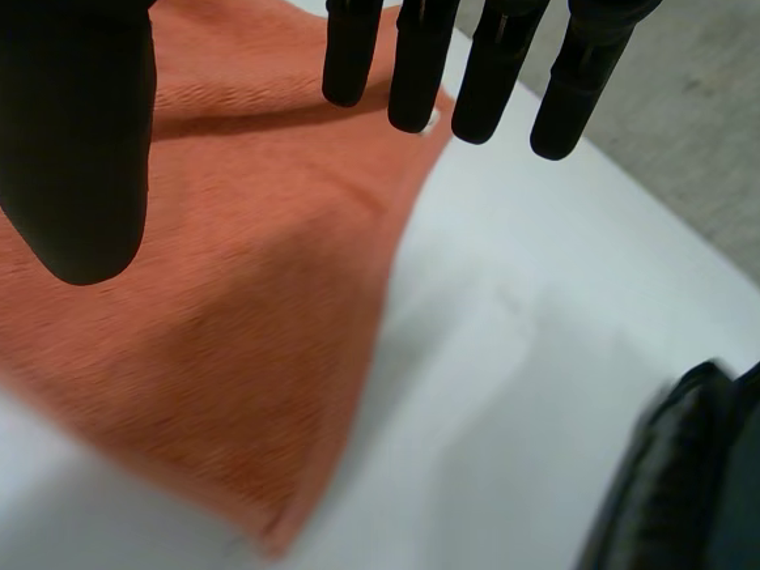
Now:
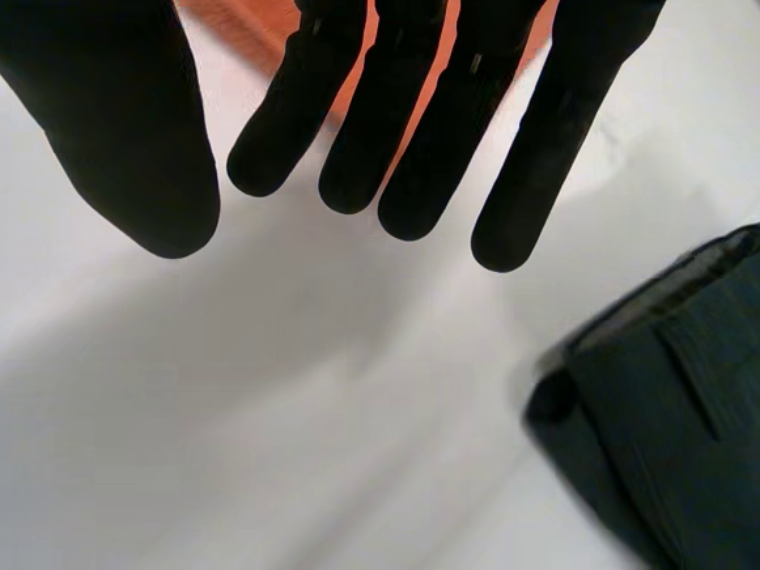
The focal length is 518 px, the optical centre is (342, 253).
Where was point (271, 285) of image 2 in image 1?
out of view
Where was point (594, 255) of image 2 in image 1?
[543, 469]
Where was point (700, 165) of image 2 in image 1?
[607, 307]
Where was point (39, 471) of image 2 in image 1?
out of view
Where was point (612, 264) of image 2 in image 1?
[568, 474]
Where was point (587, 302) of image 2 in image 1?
[559, 549]
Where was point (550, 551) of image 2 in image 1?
out of view
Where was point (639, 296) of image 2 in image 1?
[618, 519]
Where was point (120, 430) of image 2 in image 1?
out of view
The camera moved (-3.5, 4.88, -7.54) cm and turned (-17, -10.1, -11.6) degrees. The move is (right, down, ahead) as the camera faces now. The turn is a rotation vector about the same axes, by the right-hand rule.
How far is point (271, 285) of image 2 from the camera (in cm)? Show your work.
Same point in image 1: out of view, so can't triangulate
Depth ≈ 22.5 cm
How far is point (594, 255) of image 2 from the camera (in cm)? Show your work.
Same point in image 1: (543, 469)
Lens distortion: small
Without the rotation = (543, 469) rotated by (17, 10.1, 11.6) degrees = (600, 358)
Parallax in y = 358 - 255 = 103 px
Pixels from centre = 358 - 253 = 105 px
Depth = (focal length × move down - pixels from centre × move ahead) / parallax = (518 × 4.88 - 105 × (-7.54)) / 103 = (2527.84 - (-791.7)) / 103 = 3319.54 / 103 = 32.2 cm
